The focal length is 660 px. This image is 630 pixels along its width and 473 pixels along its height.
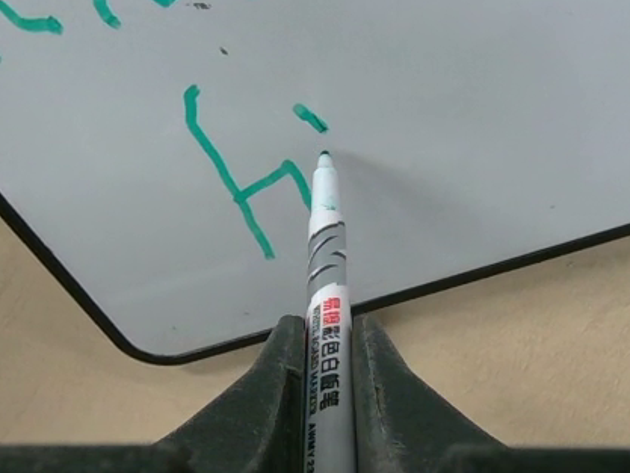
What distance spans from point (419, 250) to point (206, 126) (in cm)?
8.9

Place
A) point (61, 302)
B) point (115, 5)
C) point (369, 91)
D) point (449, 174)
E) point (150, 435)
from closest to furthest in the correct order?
1. point (115, 5)
2. point (369, 91)
3. point (449, 174)
4. point (150, 435)
5. point (61, 302)

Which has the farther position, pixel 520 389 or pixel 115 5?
pixel 520 389

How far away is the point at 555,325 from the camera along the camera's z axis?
260 millimetres

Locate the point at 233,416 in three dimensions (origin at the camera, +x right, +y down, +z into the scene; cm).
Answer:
(-1.1, 2.4, 8.7)

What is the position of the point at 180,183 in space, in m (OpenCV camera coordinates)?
(-0.043, -0.017, 0.215)

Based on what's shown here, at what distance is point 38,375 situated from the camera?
305mm

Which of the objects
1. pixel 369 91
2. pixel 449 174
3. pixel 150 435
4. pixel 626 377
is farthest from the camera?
pixel 150 435

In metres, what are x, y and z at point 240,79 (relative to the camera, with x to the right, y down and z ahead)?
(-0.021, -0.045, 0.193)

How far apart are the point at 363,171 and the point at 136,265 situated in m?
0.088

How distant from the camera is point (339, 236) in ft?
0.560

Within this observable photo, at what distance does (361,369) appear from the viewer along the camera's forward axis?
108 mm

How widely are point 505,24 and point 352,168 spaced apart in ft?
0.207

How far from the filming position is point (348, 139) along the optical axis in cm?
20.8

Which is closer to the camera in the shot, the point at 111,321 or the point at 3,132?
the point at 3,132

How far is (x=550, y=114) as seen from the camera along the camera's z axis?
0.673 ft

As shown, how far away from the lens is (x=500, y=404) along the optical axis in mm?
258

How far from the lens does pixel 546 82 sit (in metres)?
0.198

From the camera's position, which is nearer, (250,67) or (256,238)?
(250,67)

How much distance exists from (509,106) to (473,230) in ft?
0.161

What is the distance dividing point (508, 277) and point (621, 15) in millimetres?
115

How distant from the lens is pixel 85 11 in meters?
0.178

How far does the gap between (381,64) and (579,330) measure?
0.139 meters
